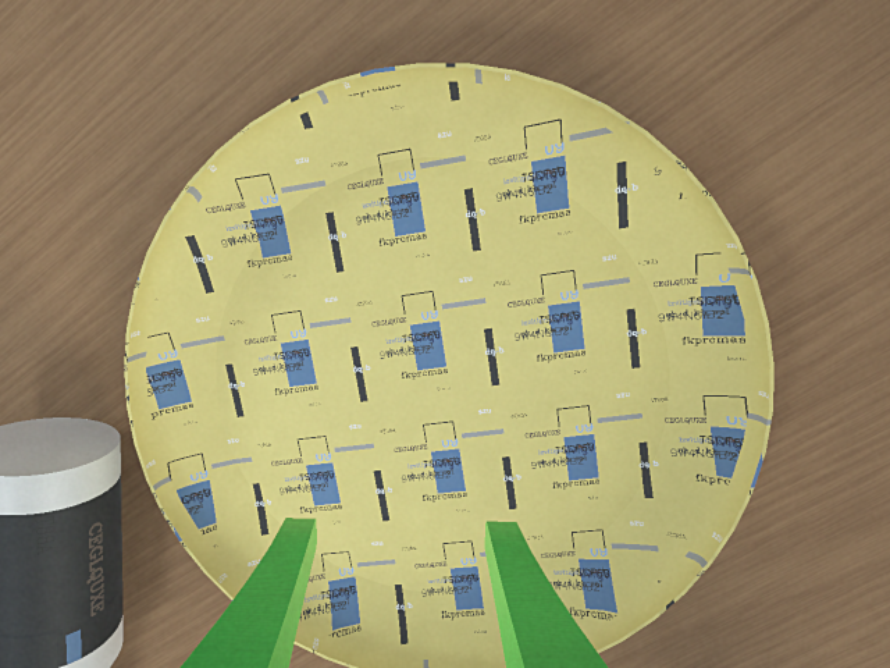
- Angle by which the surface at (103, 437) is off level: 90°
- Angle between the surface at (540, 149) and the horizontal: 20°
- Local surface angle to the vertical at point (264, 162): 61°
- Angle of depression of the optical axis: 77°
